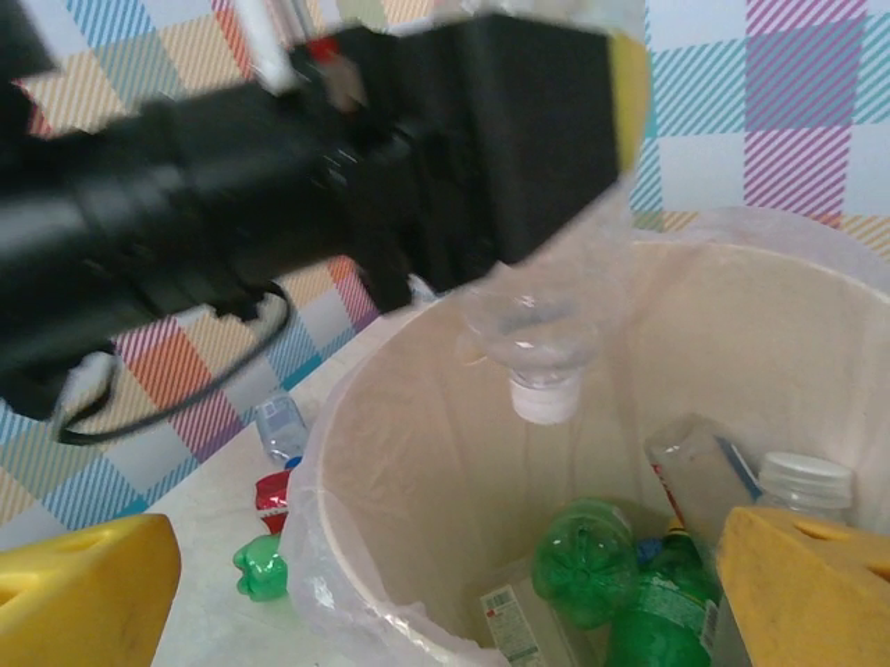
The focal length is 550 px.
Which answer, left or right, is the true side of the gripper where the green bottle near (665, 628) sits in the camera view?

Right.

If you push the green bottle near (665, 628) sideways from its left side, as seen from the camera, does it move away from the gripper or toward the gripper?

Away from the gripper.

